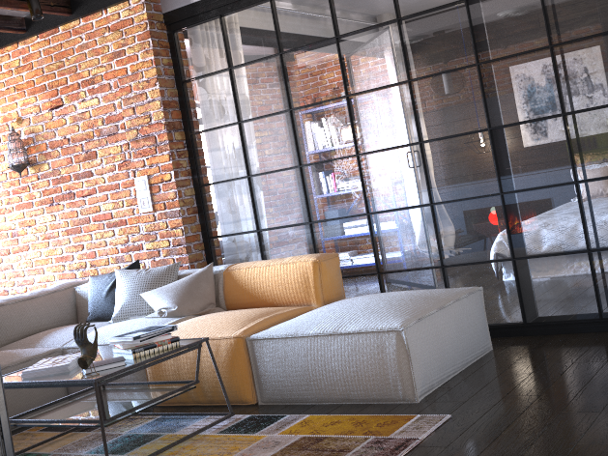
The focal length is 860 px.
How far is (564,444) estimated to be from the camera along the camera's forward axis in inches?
120

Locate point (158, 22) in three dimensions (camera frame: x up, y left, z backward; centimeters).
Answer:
(145, 103, -595)

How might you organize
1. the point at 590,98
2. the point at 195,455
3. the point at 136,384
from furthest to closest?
the point at 590,98, the point at 136,384, the point at 195,455

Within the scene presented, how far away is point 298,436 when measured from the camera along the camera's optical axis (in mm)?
3650

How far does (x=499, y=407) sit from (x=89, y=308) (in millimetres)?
3089

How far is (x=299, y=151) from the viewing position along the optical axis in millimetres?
5590

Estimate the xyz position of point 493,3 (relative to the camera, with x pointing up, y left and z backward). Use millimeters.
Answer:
(1263, -1063, -4811)

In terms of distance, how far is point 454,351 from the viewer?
427 cm

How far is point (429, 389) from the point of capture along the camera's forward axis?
4.03m

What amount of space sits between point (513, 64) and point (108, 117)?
293 cm

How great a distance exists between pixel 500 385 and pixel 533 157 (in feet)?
4.72

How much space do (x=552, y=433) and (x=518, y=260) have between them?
1854mm

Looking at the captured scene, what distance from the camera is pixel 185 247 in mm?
5925

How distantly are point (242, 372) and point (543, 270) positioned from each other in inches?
70.4

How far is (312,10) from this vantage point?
5.41m

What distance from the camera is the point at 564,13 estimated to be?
182 inches

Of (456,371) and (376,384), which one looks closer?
(376,384)

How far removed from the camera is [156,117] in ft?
19.4

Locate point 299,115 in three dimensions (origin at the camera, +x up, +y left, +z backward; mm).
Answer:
(734, 32, -5557)

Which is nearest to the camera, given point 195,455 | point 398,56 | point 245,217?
point 195,455

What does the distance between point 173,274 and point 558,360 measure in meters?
2.43

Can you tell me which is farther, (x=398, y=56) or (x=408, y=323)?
(x=398, y=56)

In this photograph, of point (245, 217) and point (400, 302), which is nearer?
point (400, 302)
